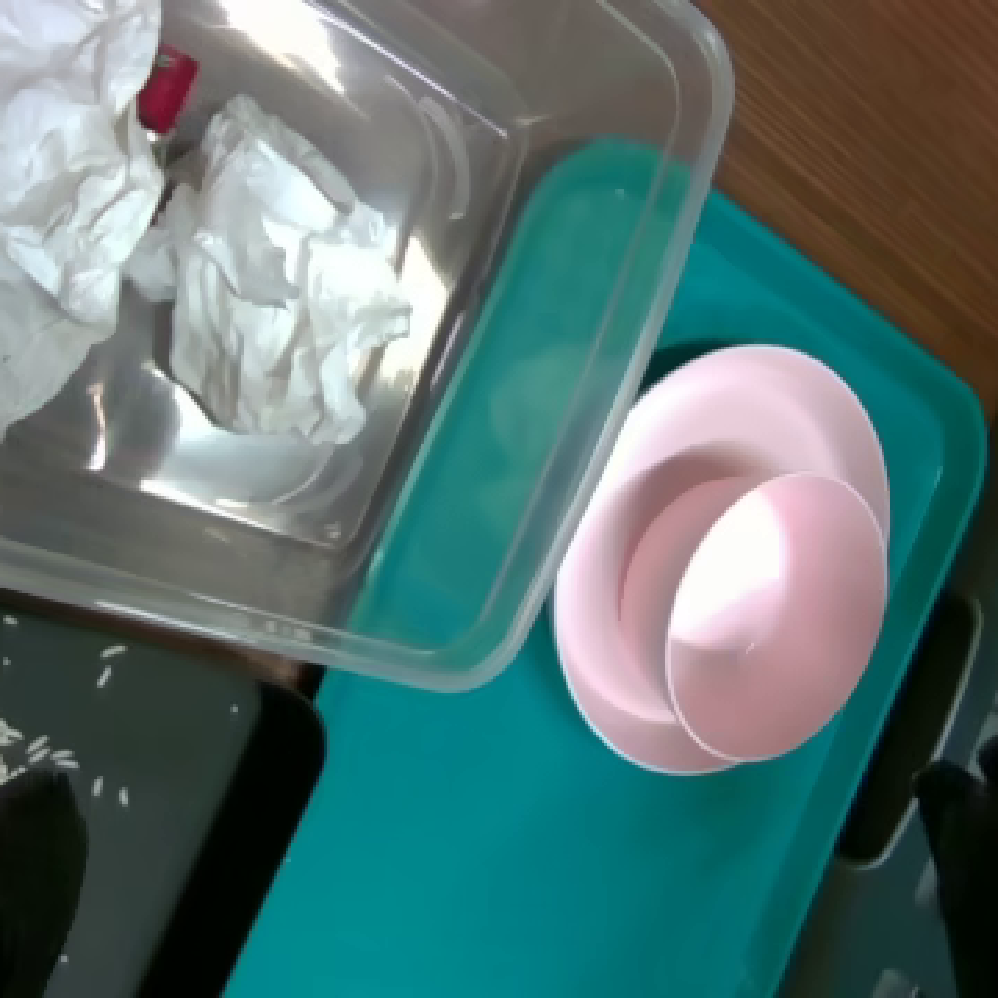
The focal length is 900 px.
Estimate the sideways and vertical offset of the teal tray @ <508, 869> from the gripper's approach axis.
You'd move 2 millimeters left and 234 millimeters down.
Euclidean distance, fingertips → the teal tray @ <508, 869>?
The gap is 309 millimeters.
